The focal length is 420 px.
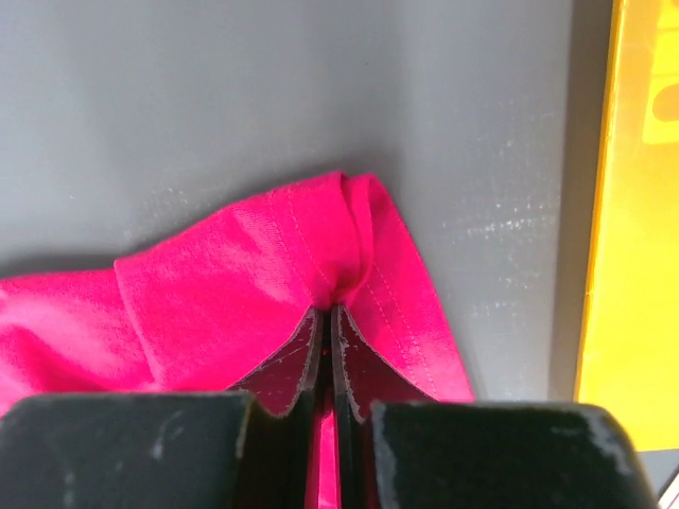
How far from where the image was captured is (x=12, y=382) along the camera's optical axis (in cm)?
16.6

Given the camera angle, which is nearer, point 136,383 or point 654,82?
point 654,82

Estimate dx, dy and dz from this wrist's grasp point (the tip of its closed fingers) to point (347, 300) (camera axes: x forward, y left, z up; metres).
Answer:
(-0.011, -0.006, 0.006)

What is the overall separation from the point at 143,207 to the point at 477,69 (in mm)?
117

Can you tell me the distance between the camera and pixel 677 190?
10.8cm

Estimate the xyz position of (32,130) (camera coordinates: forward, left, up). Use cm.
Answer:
(14.1, 10.5, 4.4)

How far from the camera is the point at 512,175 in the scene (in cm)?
12.4

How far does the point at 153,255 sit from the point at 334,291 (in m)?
0.07

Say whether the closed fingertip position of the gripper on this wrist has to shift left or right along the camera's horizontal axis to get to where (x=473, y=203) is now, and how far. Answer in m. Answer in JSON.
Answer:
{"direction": "right", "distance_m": 0.045}

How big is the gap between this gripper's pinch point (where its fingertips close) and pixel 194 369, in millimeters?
56

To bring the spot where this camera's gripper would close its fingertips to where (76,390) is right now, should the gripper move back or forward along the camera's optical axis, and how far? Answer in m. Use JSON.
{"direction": "forward", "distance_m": 0.020}

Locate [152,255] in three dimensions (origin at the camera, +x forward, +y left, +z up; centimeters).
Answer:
(14.7, 6.7, 0.1)

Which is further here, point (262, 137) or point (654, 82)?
point (262, 137)

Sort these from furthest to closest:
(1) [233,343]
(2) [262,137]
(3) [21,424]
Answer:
(1) [233,343] > (2) [262,137] > (3) [21,424]

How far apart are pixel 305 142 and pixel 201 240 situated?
0.05 metres

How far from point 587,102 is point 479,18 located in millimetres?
38

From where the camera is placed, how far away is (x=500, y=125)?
119mm

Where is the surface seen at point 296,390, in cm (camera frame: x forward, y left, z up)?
(7.7, 0.8, -2.5)

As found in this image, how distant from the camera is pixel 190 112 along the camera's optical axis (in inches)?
5.11

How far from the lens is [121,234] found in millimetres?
151

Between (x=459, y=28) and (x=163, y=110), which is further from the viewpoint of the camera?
(x=163, y=110)

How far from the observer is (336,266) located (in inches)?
5.26

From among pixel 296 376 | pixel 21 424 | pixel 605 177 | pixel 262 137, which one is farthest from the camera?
pixel 262 137

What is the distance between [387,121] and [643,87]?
6.3cm

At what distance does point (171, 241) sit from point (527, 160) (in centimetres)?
11.9

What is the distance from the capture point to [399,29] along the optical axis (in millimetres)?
113

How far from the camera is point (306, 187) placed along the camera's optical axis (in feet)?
0.42
